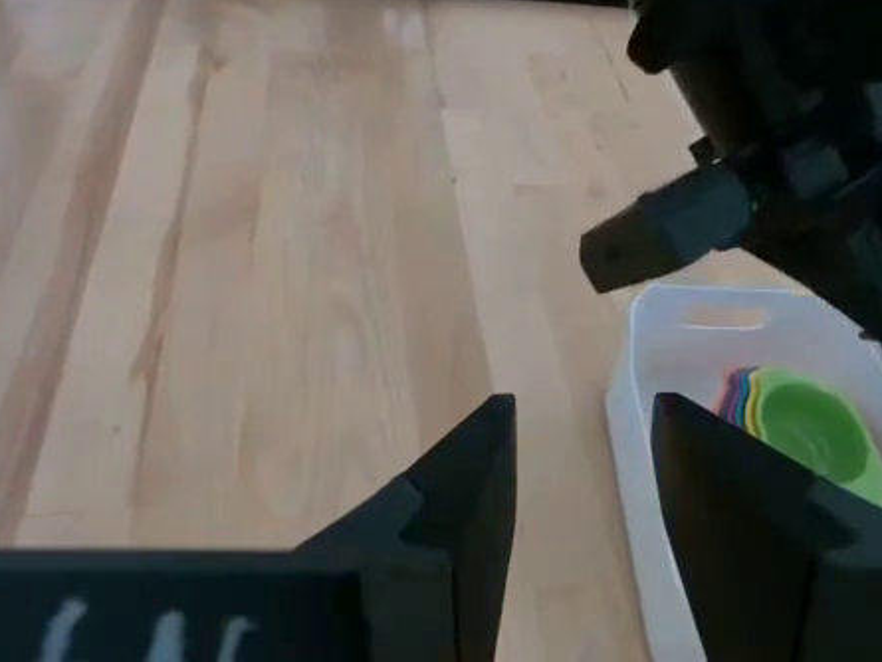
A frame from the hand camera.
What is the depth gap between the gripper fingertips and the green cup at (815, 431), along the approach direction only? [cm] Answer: Along where the gripper points, the separation between its tips and the green cup at (815, 431) is 18.0 centimetres.
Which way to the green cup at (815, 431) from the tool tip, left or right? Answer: For alignment with the green cup at (815, 431), the direction of travel is right.
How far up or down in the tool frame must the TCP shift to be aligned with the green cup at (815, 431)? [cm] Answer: The TCP, moving up or down in the end effector's frame to center on the green cup at (815, 431), needs to go 11.2 centimetres down.
